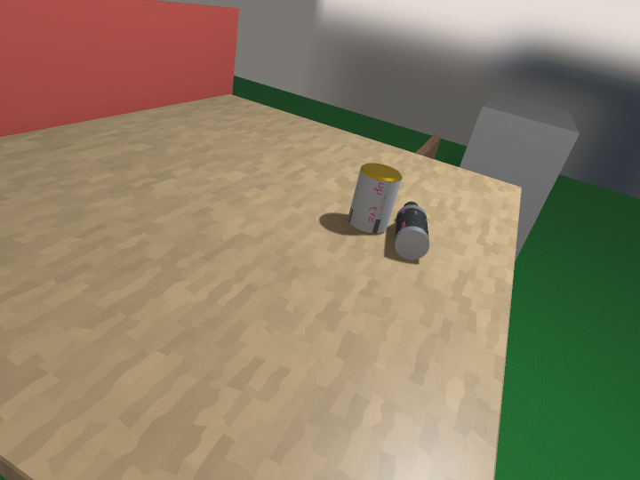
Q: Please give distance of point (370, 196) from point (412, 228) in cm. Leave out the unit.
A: 9
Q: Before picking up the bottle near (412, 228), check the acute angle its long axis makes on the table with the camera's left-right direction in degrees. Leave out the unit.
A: 80
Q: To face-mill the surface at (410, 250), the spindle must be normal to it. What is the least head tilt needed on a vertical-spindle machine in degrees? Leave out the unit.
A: 90
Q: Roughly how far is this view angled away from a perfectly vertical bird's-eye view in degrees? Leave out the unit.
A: 60
